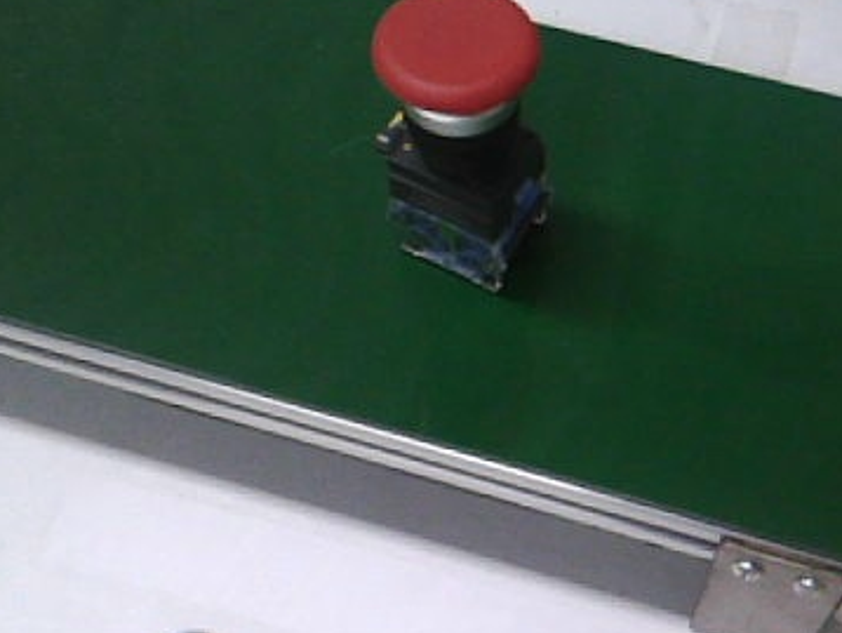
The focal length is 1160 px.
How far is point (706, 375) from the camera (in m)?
0.31
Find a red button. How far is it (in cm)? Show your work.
Location: (452, 45)
Opposite edges: (372, 49), (539, 49)
Size in pixels = 539 − 372 = 167 px
True size ≈ 3.7 cm
Distance from the camera = focal length × true size / size in pixels = 1160 × 3.7 / 167 = 25.7 cm
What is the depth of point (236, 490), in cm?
36.8
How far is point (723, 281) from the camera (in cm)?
32.5
